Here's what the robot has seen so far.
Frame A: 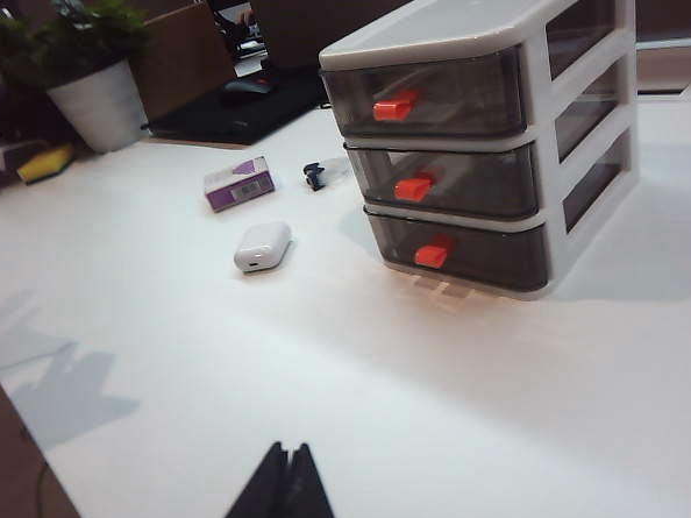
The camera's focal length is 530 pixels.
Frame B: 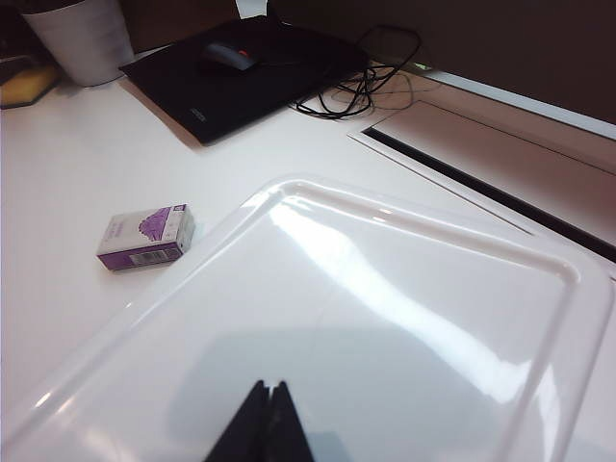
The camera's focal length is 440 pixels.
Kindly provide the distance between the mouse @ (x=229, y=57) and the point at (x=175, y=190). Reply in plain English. About 0.252 m, straight-line.
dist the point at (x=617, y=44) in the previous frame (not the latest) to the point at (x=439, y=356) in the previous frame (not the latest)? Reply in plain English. Approximately 0.215 m.
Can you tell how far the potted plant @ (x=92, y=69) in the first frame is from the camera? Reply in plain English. Maybe 0.920 m.
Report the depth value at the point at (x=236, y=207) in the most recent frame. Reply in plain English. Maybe 0.452 m.
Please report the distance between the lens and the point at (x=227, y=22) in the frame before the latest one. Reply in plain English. Around 1.362 m.
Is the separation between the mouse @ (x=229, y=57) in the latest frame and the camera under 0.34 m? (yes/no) No.
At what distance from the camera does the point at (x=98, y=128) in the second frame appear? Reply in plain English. It's about 0.647 m away.
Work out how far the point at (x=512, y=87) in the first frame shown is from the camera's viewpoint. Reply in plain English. Depth: 0.253 m.
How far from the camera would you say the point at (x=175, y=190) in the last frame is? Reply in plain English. Roughly 0.493 m from the viewpoint.
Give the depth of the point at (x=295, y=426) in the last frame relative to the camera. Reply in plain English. About 0.081 m.
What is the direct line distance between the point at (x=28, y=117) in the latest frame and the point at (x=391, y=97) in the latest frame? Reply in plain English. About 0.591 m.
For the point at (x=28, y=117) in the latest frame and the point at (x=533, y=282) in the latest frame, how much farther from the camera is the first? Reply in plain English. Roughly 0.401 m.
